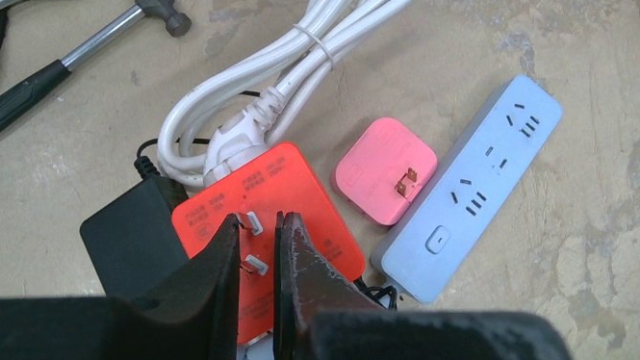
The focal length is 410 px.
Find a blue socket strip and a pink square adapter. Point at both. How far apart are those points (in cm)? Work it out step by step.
Blue socket strip: at (472, 192), depth ≈ 27.3 cm
Pink square adapter: at (385, 171), depth ≈ 27.8 cm
Offset across the image ≈ 5.8 cm
Depth offset = 27.8 - 27.3 = 0.5 cm
Total distance = √(offset across the image² + depth offset²) = √(5.8² + 0.5²) = 5.8 cm
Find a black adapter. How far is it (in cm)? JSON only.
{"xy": [127, 233], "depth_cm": 17.5}
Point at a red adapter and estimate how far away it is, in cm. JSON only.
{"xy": [297, 195], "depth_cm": 15.5}
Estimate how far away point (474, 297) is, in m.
0.287
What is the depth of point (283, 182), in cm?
15.6
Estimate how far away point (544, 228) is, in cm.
30.2
